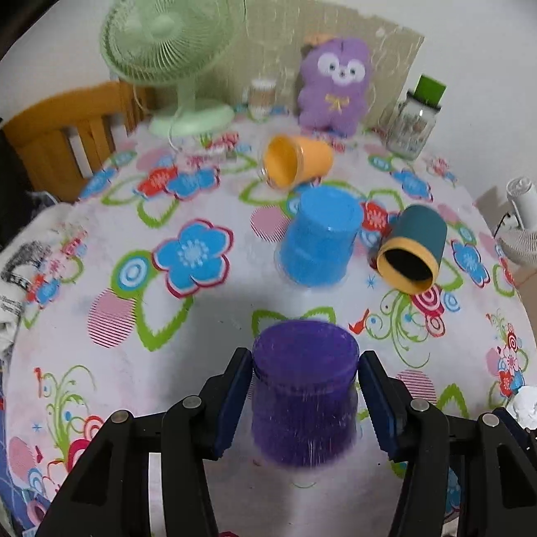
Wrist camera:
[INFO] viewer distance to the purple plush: 33.6 cm.
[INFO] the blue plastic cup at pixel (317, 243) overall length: 9.0 cm.
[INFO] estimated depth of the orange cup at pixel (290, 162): 29.4 cm.
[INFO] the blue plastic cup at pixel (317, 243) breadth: 5.7 cm.
